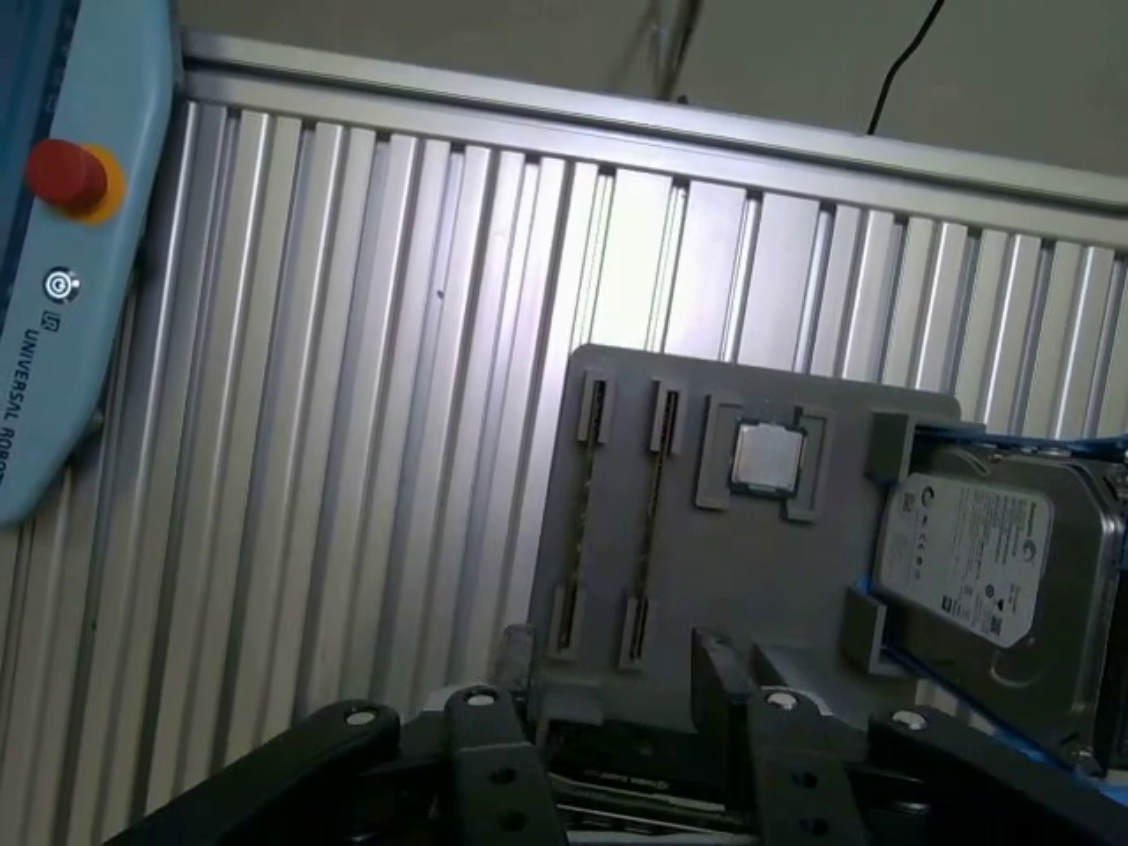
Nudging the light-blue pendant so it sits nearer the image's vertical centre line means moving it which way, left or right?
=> Right
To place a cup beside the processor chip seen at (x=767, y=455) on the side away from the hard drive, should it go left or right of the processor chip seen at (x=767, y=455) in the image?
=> Left
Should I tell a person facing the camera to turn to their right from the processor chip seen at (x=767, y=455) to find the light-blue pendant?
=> Yes
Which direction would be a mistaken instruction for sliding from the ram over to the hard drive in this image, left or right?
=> Left
